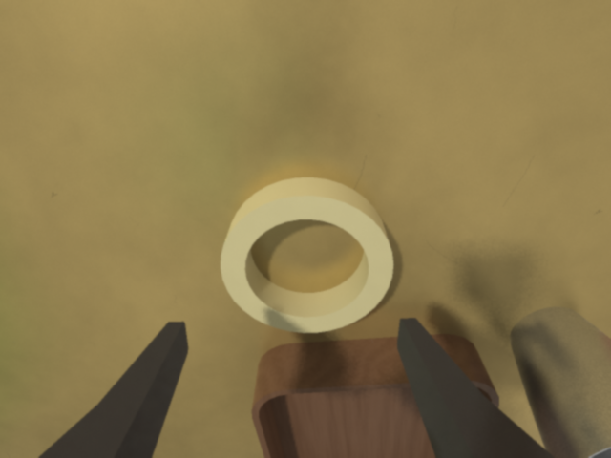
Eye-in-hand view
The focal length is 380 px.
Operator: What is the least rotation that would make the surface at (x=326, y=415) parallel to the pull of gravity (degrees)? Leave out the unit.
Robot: 90
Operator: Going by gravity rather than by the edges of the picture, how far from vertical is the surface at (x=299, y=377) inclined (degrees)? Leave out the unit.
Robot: 0
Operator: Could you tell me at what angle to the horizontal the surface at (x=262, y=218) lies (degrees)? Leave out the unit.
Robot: 0
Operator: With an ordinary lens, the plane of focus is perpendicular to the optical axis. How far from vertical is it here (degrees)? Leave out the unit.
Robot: 58
